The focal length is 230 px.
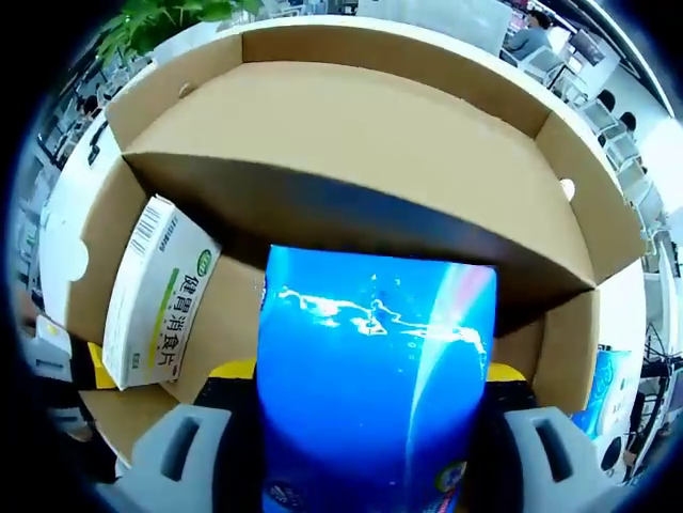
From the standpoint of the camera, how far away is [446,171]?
0.077m

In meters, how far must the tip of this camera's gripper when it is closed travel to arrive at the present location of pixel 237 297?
0.100

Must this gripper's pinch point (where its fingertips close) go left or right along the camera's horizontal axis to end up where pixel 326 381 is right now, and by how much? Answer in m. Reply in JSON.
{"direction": "left", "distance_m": 0.022}

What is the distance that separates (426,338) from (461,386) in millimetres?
24

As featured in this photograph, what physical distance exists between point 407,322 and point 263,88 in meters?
0.149

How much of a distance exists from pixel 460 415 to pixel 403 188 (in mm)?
84

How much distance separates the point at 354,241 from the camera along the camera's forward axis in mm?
102

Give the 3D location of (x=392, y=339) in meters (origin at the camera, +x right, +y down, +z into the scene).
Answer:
(0.011, 0.026, 0.069)

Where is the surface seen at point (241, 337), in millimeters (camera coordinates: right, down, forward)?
(-78, 52, 131)

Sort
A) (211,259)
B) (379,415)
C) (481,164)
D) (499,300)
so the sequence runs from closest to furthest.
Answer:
(379,415) < (481,164) < (499,300) < (211,259)

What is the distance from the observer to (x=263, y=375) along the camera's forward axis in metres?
0.068

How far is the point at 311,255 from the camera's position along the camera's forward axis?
7.9 cm

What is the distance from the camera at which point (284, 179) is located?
0.073 metres

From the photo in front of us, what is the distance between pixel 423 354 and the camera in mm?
68

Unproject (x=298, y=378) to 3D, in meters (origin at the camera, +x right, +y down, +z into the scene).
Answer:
(-0.020, 0.041, 0.067)

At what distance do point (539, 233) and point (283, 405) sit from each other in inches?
4.79

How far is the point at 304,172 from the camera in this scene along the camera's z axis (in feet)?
0.222

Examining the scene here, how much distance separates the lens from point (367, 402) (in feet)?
0.211

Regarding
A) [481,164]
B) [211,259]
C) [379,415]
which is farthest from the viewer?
[211,259]

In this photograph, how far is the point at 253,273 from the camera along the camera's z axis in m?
0.145

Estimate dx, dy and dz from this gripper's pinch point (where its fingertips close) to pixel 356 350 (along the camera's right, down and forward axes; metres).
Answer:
(-0.011, -0.026, -0.059)

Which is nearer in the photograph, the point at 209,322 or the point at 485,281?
the point at 485,281

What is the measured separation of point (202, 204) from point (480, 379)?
0.539 ft

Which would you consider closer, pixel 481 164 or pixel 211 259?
pixel 481 164

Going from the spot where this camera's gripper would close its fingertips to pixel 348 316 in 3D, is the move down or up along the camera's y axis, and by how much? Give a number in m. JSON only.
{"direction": "up", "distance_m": 0.037}

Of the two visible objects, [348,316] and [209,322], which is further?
[209,322]

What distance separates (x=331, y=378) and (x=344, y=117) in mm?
105
